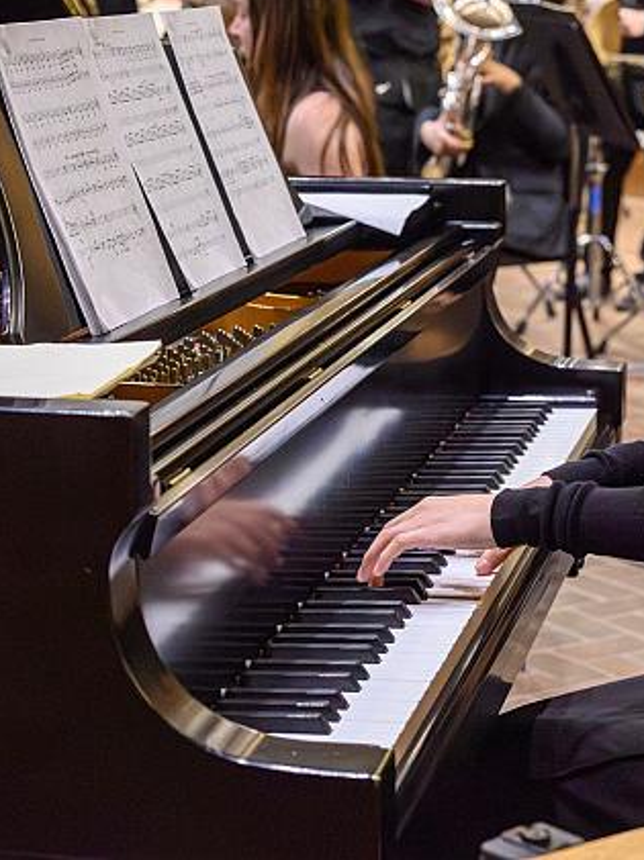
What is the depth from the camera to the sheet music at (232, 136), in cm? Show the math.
Edges: (183, 9), (282, 256)
Actual span across the line of sight: about 34.8 cm
Span in the image = sqrt((282 - 183)^2 + (256 - 9)^2) = 266 px
Focal length: about 2020 px
Distance = focal length * actual span / span in the image = 2020 * 34.8 / 266 = 264.3 cm
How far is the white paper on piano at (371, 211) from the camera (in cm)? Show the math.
Edges: (298, 197), (429, 200)
Actual span across the line of sight: about 20.7 cm
Span in the image = sqrt((429 - 298)^2 + (200 - 197)^2) = 131 px
Distance = focal length * actual span / span in the image = 2020 * 20.7 / 131 = 319.2 cm
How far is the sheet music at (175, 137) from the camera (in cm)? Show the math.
Edges: (112, 17), (213, 284)
Actual span across the line of sight: about 34.2 cm
Span in the image = sqrt((213 - 112)^2 + (284 - 17)^2) = 285 px
Distance = focal length * actual span / span in the image = 2020 * 34.2 / 285 = 242.4 cm
